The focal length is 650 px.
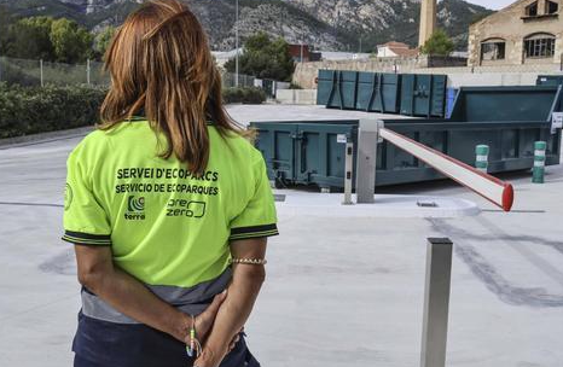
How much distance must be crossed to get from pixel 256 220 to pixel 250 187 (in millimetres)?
96

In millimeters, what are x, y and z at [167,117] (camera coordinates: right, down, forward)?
(-308, -178, 1783)

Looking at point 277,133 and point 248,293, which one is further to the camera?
point 277,133

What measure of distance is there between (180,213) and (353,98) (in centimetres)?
2847

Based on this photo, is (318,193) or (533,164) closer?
(318,193)

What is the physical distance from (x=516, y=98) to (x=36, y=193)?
10.7m

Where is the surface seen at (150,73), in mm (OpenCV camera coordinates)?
(-359, -303, 1819)

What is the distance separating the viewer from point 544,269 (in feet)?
21.7

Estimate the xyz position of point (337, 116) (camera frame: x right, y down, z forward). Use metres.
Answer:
(2.71, -3.22, 31.36)

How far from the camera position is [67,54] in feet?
240

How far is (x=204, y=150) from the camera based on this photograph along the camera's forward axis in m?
1.78

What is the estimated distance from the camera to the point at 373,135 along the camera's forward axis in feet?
30.8

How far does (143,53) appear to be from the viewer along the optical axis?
5.96 feet

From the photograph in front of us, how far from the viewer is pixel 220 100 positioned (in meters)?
1.93

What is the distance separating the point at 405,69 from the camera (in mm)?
67301

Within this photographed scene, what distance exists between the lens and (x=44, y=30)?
2716 inches

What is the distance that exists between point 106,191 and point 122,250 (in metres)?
0.18

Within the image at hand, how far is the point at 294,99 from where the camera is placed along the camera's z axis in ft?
198

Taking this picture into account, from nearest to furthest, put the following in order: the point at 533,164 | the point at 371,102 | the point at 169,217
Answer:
the point at 169,217 < the point at 533,164 < the point at 371,102

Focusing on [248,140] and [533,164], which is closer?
[248,140]

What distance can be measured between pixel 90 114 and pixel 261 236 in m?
26.0

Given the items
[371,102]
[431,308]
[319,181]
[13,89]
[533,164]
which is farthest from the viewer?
[371,102]

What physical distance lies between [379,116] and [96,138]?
87.5 ft
